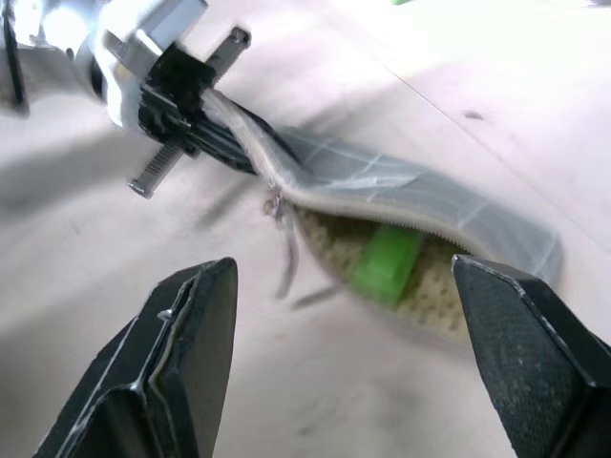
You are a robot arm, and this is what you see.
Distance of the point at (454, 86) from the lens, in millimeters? Around 294 millimeters.
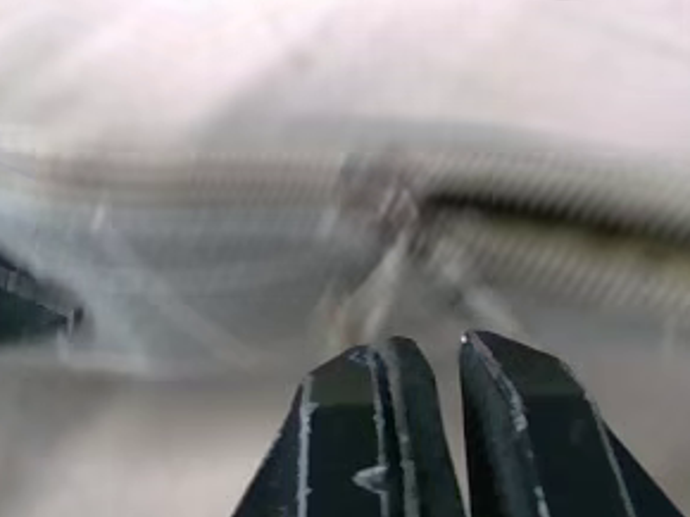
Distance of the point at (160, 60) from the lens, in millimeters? Around 334 millimeters.
